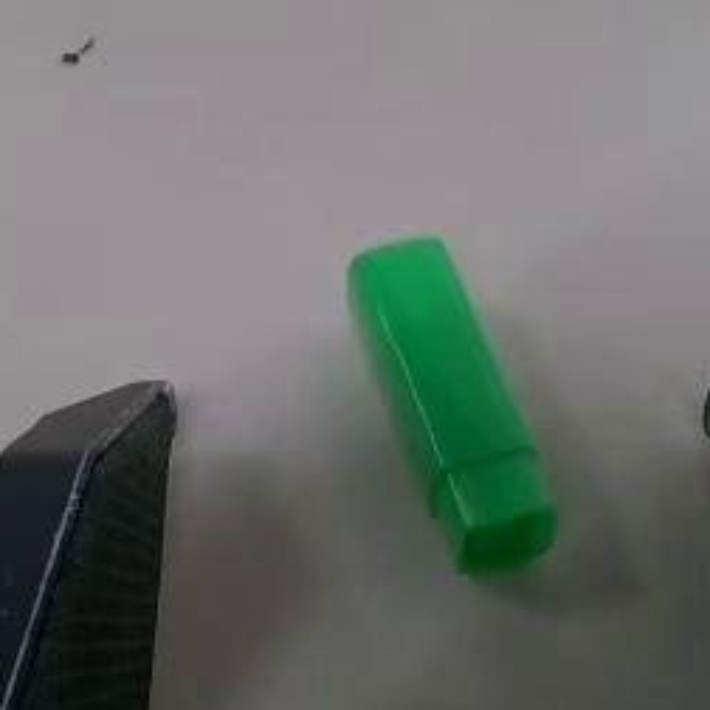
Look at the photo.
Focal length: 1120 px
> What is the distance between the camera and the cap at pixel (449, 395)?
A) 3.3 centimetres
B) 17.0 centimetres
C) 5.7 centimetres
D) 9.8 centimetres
D
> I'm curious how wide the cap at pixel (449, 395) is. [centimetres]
1.0 centimetres
